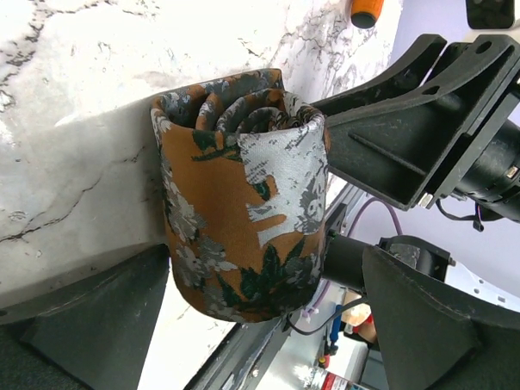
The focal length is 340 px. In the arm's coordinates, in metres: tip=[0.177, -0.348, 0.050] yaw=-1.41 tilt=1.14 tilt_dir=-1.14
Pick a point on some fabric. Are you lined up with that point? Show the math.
Fabric: pixel (244, 147)
Spot straight below the gripper: (186, 227)
Offset right in the image: about -0.022 m (as if seen from straight overhead; perspective puts the point's pixel right of the landing spot)
Offset up in the image: about 0.062 m
Image right, in the arm's axes = (cos(yaw), sin(yaw)) = (cos(-1.41), sin(-1.41)) = (0.160, -0.987)
Image up, in the arm's axes = (-sin(yaw), cos(yaw)) = (0.987, 0.160)
Move = offset right * image right + offset up * image up = -0.022 * (0.160, -0.987) + 0.062 * (0.987, 0.160) = (0.058, 0.032) m
Target = tip + move = (0.177, -0.348) + (0.058, 0.032) = (0.235, -0.316) m
Length of the move = sqrt(0.058^2 + 0.032^2) = 0.066 m
Lined up (within 0.02 m)? 0.066 >= 0.02, so no
